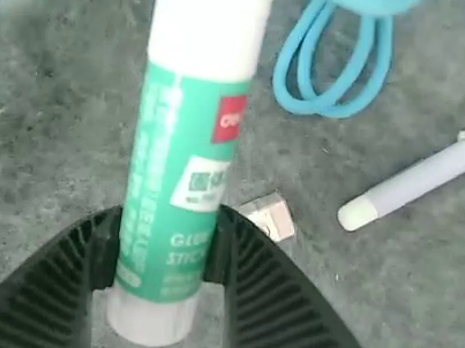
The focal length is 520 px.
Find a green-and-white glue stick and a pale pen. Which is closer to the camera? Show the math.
Green-and-white glue stick: pixel (194, 127), depth ≈ 10.6 cm
Pale pen: pixel (444, 167), depth ≈ 22.3 cm
Depths: 10.6 < 22.3
Closer to the camera: green-and-white glue stick
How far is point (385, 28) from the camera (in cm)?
21.8
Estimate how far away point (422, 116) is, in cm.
22.7
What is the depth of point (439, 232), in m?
0.23
